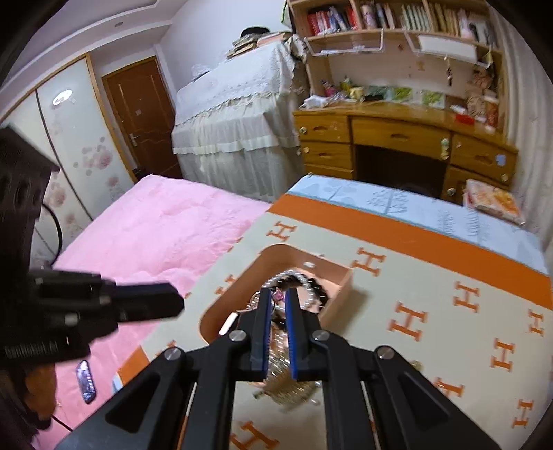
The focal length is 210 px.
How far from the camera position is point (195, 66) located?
137.4 centimetres

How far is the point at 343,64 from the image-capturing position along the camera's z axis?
1027 millimetres

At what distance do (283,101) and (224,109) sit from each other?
1.584ft

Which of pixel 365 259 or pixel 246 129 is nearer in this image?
pixel 365 259

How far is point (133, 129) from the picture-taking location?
219.9 cm

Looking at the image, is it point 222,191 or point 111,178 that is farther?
point 111,178

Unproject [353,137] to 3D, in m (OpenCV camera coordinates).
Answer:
(0.379, -0.503, 0.917)

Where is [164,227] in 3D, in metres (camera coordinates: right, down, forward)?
(-0.486, -0.049, 0.817)

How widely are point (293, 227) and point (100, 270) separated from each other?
3.043ft

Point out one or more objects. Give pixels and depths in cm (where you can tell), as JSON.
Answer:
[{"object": "phone", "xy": [86, 380]}, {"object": "box", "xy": [331, 273], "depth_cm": 27.7}]

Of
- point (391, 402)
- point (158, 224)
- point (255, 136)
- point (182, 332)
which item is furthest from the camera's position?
point (255, 136)

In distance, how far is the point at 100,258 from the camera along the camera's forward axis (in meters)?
0.80

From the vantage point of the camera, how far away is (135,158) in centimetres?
238.5

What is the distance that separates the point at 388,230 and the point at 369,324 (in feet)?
0.59

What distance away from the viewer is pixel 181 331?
289mm

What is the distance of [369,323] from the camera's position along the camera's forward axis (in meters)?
0.23

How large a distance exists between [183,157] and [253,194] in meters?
1.05

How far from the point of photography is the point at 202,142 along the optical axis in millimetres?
1568
